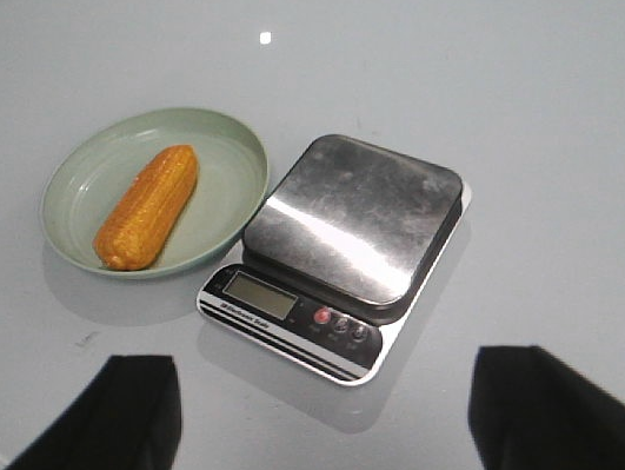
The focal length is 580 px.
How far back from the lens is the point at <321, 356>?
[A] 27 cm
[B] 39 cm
B
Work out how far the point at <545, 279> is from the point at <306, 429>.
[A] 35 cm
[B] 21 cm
B
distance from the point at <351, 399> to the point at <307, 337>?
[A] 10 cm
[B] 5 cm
B
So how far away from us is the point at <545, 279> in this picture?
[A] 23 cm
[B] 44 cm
B
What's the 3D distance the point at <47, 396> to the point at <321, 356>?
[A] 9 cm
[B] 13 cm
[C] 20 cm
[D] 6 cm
C
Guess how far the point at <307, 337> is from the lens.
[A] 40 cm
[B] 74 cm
A
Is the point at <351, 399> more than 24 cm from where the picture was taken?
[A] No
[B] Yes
B
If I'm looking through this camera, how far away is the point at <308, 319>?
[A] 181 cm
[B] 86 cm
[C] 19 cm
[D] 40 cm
D
